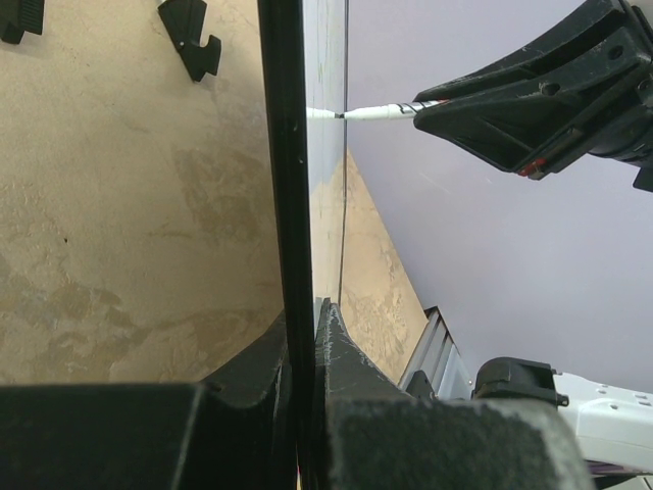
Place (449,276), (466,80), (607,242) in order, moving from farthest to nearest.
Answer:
(449,276)
(607,242)
(466,80)

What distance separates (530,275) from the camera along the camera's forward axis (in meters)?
0.619

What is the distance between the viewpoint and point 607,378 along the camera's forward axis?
0.609 meters

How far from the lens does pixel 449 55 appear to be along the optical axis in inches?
23.45

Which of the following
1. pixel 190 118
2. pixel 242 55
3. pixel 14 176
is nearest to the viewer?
pixel 14 176

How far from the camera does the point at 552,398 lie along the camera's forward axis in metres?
0.334

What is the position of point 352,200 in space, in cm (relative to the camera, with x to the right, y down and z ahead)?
(2.8, -6.8, 57.3)

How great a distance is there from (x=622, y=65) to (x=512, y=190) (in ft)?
1.354

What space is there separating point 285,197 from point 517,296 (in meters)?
0.649

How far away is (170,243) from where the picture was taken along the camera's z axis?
10.33 inches

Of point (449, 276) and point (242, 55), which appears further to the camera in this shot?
point (449, 276)

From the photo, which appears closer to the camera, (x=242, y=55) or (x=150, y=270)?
(x=150, y=270)

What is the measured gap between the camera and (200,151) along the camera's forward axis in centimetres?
32.5

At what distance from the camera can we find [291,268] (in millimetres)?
74

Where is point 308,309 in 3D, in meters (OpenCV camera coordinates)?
(-0.005, 0.012, 0.080)

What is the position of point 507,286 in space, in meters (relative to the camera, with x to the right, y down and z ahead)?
(0.280, 0.061, 0.635)

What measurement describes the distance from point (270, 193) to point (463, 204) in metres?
0.362

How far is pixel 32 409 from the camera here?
3.4 cm

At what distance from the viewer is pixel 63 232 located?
205 mm

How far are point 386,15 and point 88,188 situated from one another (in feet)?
1.831

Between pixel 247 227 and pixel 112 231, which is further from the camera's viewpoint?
pixel 247 227

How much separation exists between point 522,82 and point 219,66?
294mm

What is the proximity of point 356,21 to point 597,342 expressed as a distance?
0.628 m
